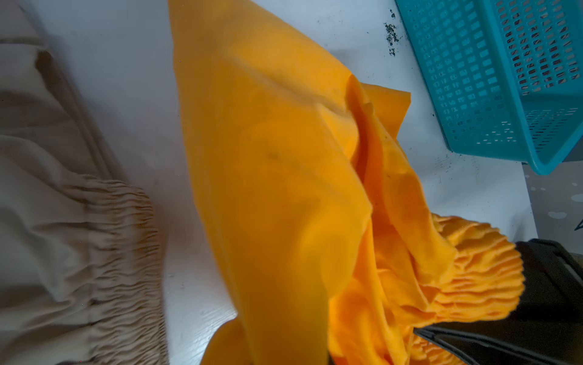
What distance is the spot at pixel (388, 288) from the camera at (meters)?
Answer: 0.116 m
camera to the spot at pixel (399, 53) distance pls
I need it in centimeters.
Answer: 31.4 cm
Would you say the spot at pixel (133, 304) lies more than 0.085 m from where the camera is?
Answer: Yes
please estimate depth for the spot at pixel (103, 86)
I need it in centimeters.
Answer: 17.9 cm
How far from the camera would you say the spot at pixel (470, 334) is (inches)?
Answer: 4.5 in
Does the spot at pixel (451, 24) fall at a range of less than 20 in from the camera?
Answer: Yes
